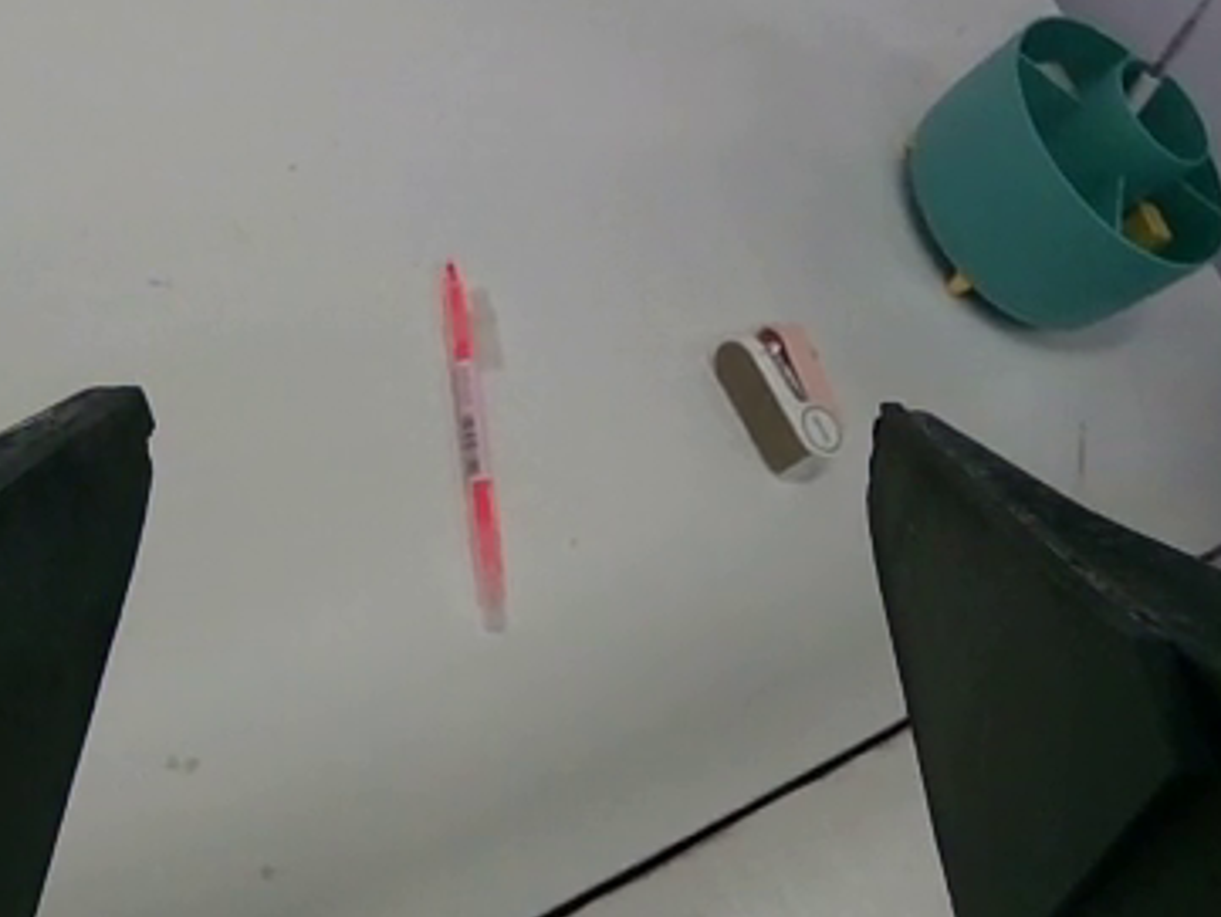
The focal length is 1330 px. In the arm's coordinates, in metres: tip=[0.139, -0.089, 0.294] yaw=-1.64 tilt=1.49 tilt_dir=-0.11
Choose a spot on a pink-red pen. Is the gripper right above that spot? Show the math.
Pink-red pen: pixel (481, 519)
Where the gripper would land: (3, 857)
Error right in the image ≈ 0.136 m
Error up in the image ≈ 0.129 m
Image right, in the arm's axes = (cos(yaw), sin(yaw)) = (cos(-1.64), sin(-1.64)) = (-0.069, -0.998)
Image up, in the arm's axes = (-sin(yaw), cos(yaw)) = (0.998, -0.069)
Move = error right · image right + error up · image up = 0.136 · (-0.069, -0.998) + 0.129 · (0.998, -0.069) = (0.119, -0.145) m
New position = tip + move = (0.139, -0.089) + (0.119, -0.145) = (0.258, -0.234) m
Length of the move = √(0.119² + (-0.145)²) = 0.188 m
Lined up (within 0.02 m)? 0.188 ≥ 0.02, so no
